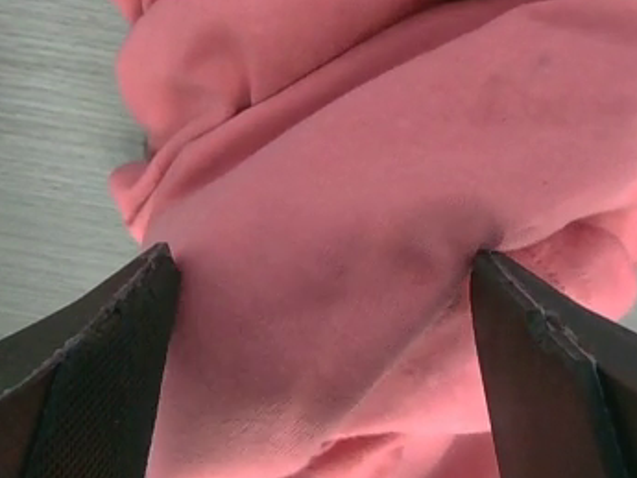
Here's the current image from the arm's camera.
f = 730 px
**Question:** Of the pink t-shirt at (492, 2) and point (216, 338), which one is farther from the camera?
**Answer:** pink t-shirt at (492, 2)

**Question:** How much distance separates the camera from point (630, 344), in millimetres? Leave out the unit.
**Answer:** 95

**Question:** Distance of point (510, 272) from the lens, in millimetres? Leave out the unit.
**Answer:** 130

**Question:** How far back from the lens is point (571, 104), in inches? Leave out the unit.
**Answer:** 6.3

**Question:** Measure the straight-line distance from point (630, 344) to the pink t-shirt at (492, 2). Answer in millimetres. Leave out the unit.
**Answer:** 112

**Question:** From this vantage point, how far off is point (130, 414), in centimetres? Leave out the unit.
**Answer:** 11.8

